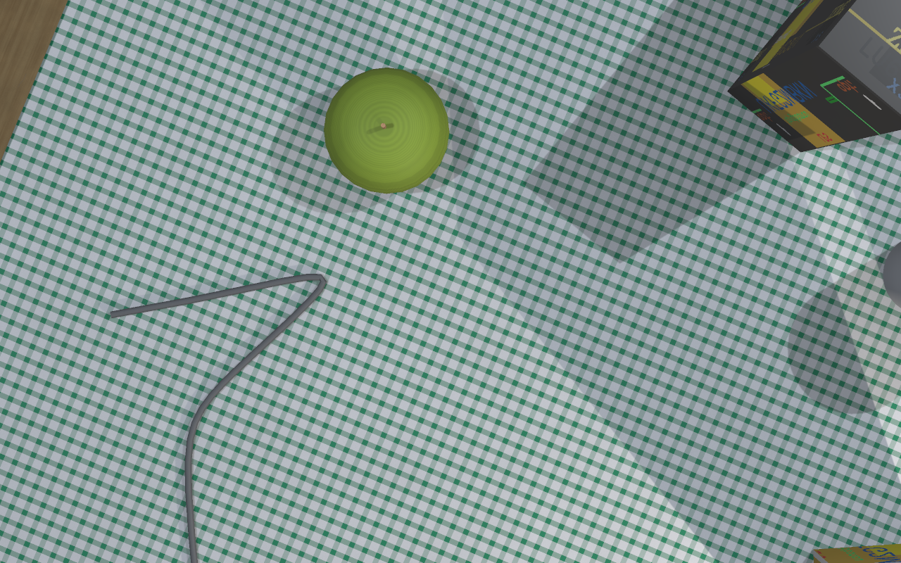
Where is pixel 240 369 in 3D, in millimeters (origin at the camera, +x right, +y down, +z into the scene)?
(-128, 54, 837)

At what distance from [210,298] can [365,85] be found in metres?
0.166

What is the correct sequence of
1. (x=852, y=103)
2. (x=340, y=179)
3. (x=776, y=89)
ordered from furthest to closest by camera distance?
1. (x=340, y=179)
2. (x=776, y=89)
3. (x=852, y=103)

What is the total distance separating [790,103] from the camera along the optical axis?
2.465 ft

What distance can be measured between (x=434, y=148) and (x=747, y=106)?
19.6cm

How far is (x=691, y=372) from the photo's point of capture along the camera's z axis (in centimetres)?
84.1

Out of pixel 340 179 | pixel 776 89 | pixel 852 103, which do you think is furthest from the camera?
pixel 340 179

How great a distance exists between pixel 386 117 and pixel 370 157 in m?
0.024

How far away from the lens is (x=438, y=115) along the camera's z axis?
78.3 centimetres

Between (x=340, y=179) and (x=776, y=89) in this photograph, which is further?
(x=340, y=179)

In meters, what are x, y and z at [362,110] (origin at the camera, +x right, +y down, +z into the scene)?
(-0.049, -0.096, 0.770)

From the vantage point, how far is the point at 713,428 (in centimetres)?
84.2

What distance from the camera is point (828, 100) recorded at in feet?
2.270

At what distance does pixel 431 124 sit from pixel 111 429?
0.275 m

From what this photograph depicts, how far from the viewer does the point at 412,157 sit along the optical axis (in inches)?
30.51

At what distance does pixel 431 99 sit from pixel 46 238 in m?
0.254

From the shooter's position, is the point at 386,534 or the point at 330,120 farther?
the point at 386,534

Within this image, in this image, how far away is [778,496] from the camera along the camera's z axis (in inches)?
33.21

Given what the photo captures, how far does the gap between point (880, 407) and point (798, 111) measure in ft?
0.673

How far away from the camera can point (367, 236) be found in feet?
2.749

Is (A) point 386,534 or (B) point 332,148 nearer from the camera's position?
(B) point 332,148

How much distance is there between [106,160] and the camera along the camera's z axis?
83.6 cm

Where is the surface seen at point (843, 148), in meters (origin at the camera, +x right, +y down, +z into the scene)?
(0.239, -0.081, 0.836)
